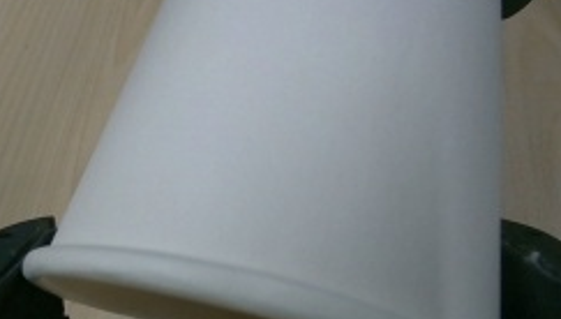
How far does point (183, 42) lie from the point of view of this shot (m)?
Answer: Approximately 0.070 meters.
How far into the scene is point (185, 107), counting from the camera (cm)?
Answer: It's roughly 6.4 centimeters from the lens.
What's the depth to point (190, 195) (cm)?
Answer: Around 5.7 centimeters.
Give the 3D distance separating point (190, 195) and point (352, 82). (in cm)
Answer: About 2.4 centimeters.
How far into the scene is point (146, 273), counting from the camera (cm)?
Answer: Roughly 5.2 centimeters from the viewpoint.
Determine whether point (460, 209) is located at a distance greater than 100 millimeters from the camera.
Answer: No
